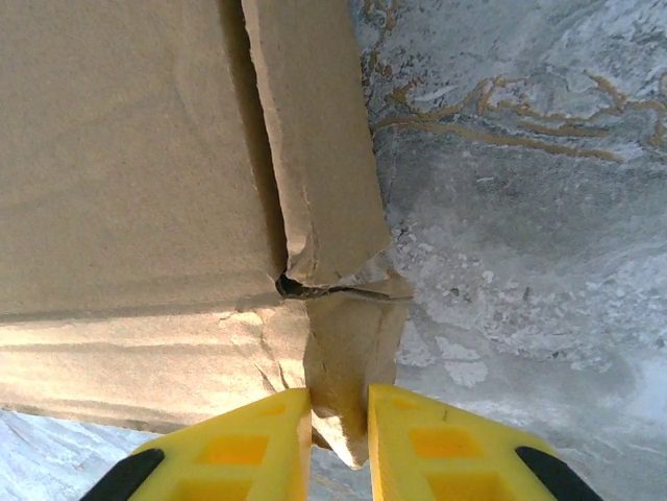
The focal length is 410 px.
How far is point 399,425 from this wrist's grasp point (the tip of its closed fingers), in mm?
25

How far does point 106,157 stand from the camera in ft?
0.31

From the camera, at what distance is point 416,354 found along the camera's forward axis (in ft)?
0.41

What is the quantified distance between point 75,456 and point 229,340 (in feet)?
0.67

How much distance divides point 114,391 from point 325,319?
0.08 meters

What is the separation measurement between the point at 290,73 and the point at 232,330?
0.06m

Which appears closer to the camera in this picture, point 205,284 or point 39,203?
point 205,284

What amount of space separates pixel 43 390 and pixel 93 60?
4.90 inches

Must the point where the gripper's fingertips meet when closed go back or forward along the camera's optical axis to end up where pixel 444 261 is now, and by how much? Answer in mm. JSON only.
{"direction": "forward", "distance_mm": 22}

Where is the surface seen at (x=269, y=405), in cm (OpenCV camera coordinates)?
(-1.3, 3.1, 8.0)

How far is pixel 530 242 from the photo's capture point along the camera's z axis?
0.10m

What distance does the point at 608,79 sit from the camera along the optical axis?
0.298 feet

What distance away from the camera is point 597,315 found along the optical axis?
10.1 centimetres

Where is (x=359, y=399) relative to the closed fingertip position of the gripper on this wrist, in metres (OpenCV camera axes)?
(0.004, -0.001, 0.000)

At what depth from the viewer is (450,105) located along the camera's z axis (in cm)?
10.6

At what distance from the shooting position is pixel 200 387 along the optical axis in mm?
107

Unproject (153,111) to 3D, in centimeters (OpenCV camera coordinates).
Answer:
(-3.7, -2.9, 8.4)

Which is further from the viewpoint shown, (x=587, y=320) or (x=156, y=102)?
(x=587, y=320)

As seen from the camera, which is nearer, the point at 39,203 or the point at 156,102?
the point at 156,102

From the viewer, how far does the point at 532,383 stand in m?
0.11

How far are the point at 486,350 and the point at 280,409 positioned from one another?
6.5cm

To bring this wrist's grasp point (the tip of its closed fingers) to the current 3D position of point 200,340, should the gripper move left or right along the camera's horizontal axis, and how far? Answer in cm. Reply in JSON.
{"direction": "left", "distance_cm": 3.3}

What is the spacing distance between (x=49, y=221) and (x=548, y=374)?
14.3cm

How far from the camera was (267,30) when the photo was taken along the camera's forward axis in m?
0.07

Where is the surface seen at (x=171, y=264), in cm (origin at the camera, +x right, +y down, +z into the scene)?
(-3.8, 0.3, 9.4)
